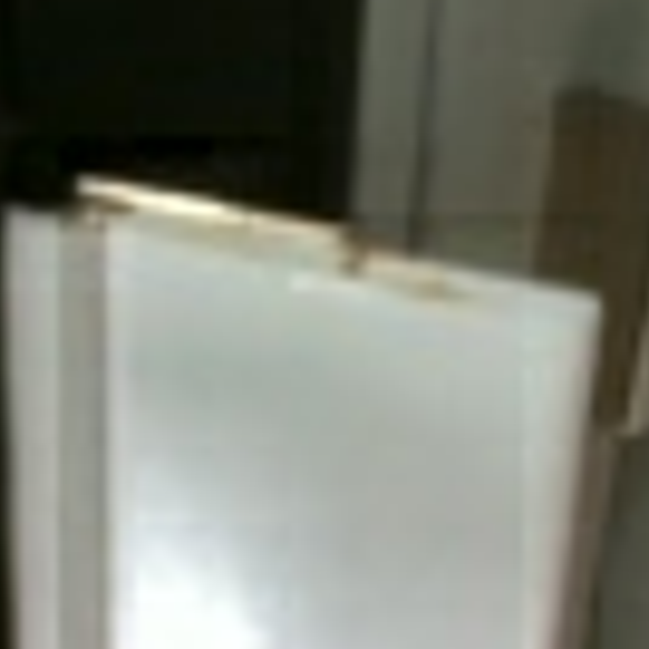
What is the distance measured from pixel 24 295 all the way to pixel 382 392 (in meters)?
0.028

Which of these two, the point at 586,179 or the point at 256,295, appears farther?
the point at 586,179

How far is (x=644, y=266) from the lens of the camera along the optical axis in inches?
5.92

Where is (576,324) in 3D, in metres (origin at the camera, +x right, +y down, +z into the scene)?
(0.014, 0.000, 0.082)

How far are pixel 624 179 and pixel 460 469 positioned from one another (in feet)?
0.228

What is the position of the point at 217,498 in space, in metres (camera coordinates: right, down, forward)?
(-0.007, 0.011, 0.095)

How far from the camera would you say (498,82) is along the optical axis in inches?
5.54

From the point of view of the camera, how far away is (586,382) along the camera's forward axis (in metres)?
0.084

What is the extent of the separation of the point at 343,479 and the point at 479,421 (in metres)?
0.010

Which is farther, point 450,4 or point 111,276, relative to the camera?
point 450,4

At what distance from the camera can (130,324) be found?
93mm

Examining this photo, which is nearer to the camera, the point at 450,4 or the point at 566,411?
the point at 566,411

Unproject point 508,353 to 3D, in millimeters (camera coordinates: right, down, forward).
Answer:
(10, 2, 83)

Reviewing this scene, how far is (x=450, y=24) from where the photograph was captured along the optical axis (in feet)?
0.433

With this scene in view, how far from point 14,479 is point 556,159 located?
0.071 metres

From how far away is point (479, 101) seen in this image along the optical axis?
0.139 metres

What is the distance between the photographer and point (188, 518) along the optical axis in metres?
0.097

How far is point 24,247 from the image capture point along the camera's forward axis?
99 mm

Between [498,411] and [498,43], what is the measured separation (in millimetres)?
63

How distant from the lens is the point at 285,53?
11.7 cm
